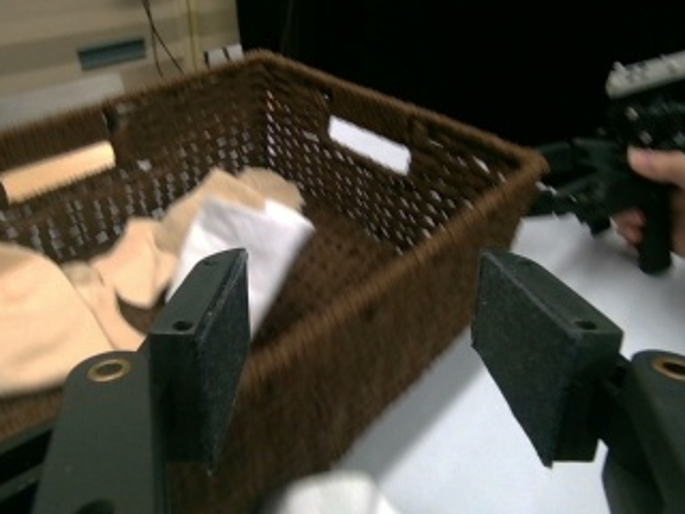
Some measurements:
Question: Measured from the camera, is pixel column 52, row 356 farther than pixel column 384, row 285?
Options: Yes | No
Answer: Yes

Question: Checking: how far is pixel column 13, row 204 from pixel column 519, row 440?
Options: 53.5 cm | 35.8 cm
Answer: 35.8 cm

Question: Can you tell how far pixel column 71, row 356 is from the camera?
Options: 3.6 cm | 13.6 cm | 7.0 cm | 26.3 cm
Answer: 26.3 cm

